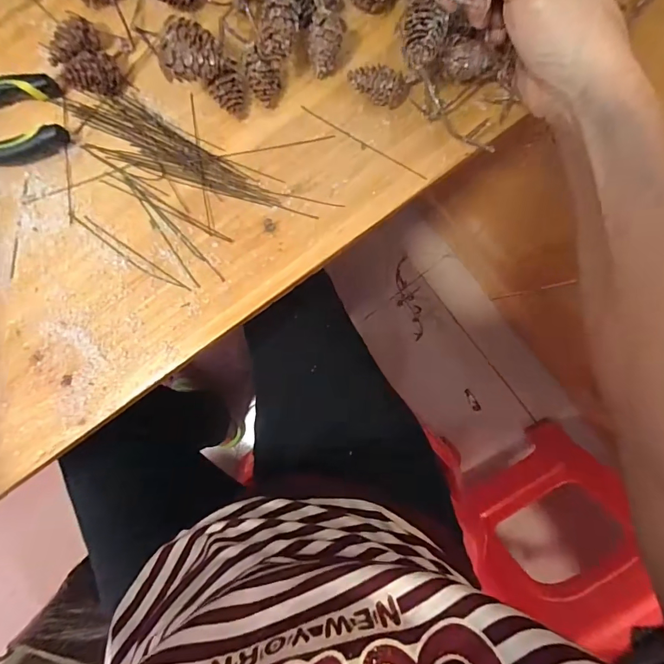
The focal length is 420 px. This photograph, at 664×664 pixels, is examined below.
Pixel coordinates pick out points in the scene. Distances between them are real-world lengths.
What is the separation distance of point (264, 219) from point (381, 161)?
9.0cm

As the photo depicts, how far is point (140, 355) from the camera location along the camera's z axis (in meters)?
0.296

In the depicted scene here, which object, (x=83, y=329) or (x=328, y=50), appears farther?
(x=83, y=329)

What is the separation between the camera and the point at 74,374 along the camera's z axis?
296 millimetres

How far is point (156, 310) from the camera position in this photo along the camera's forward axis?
0.294 m

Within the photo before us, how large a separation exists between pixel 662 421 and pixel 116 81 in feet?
1.273

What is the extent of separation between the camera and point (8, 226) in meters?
0.295

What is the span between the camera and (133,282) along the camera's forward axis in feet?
0.963

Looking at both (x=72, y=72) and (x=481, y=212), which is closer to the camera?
(x=72, y=72)

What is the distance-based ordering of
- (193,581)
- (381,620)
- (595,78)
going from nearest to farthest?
(595,78) → (381,620) → (193,581)

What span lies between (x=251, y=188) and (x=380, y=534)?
28.5 cm

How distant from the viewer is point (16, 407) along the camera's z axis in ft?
0.977

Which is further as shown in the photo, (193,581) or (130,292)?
(193,581)

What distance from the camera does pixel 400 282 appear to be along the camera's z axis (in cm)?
100.4

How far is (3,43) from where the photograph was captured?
0.295 metres

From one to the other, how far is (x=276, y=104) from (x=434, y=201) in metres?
0.717

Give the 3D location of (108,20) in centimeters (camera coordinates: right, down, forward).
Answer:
(-15.5, -21.7, 29.4)

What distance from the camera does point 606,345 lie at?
0.238m

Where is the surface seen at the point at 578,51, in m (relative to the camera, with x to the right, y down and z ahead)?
(0.120, -0.138, 0.196)

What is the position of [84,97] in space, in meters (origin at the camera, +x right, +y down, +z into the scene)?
(-0.169, -0.162, 0.293)

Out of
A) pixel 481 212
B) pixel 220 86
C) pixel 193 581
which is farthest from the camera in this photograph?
pixel 481 212

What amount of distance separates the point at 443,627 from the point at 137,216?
1.020 ft

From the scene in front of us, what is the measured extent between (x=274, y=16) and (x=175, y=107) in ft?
0.307
